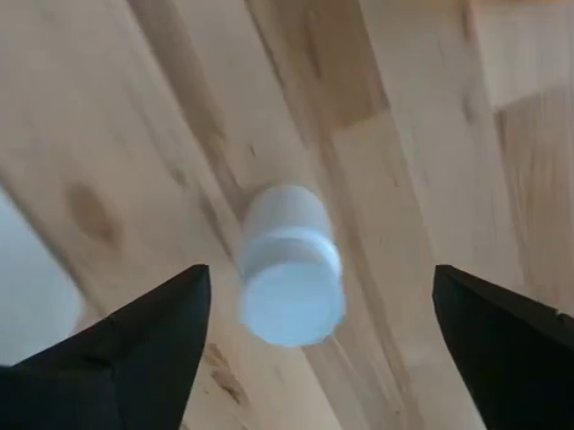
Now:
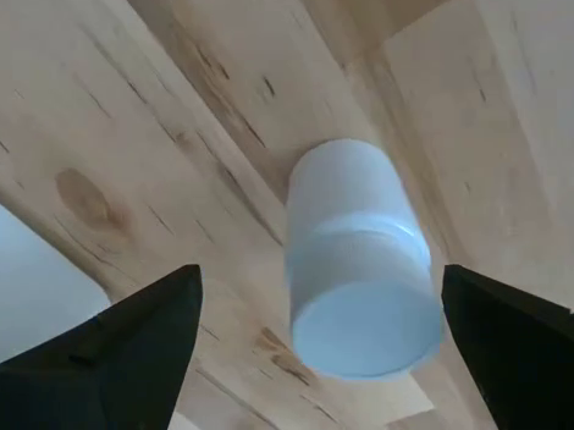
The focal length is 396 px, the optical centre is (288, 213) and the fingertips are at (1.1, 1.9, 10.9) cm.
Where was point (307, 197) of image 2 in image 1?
[262, 215]
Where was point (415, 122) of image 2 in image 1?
[348, 188]
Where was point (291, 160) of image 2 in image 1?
[253, 193]
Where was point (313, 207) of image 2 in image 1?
[265, 220]
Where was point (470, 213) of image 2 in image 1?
[382, 261]
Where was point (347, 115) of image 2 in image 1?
[300, 171]
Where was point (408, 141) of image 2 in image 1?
[341, 199]
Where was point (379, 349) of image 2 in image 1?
[301, 318]
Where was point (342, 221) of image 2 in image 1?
[285, 231]
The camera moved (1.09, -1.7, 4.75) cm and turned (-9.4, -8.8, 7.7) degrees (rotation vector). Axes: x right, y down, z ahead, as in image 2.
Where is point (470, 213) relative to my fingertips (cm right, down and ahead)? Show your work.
Same point in image 1: (382, 261)
Lens distortion: small
Corrected for the turn = (382, 261) rotated by (9.4, 8.8, -7.7) degrees = (450, 179)
Parallax in y = 179 - 213 = -34 px
Pixels from centre = 179 - 213 = -34 px
Depth = (focal length * move down - pixels from centre * move ahead) / parallax = (396 * (-1.7) - (-34) * 4.75) / (-34) = (-673.2 - (-161.5)) / (-34) = -511.7 / (-34) = 15.0 cm
Right of the camera = (x - centre x) * depth / focal length = (470 - 288) * 15.0 / 396 = 6.9 cm
Down from the camera = (y - centre y) * depth / focal length = (213 - 213) * 15.0 / 396 = 0.0 cm
From the fingertips = (right, down, depth) - fingertips = (6.9, 0.0, 15.0) - (1.1, 1.9, 10.9) = (5.8, -1.9, 4.1) cm
Would the fingertips close on that exact spot? no
